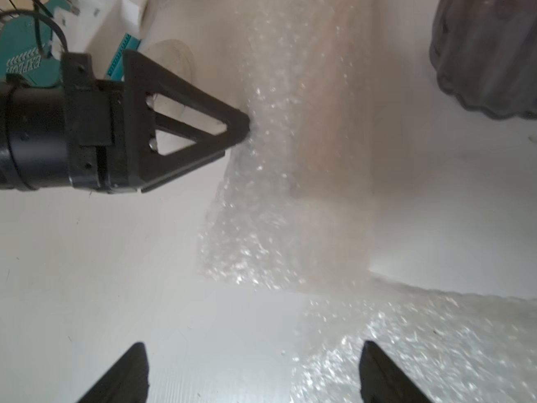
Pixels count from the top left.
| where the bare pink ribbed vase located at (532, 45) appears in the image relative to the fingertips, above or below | Above. |
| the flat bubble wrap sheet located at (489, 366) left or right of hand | Right. |
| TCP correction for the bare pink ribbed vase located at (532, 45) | Right 13.7 centimeters, up 9.2 centimeters. |
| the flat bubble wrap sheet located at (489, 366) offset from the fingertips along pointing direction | 4.4 centimeters. |
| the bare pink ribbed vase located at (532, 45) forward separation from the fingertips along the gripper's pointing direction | 9.0 centimeters. |
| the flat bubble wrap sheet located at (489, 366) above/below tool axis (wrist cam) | Down 6.6 centimeters. |
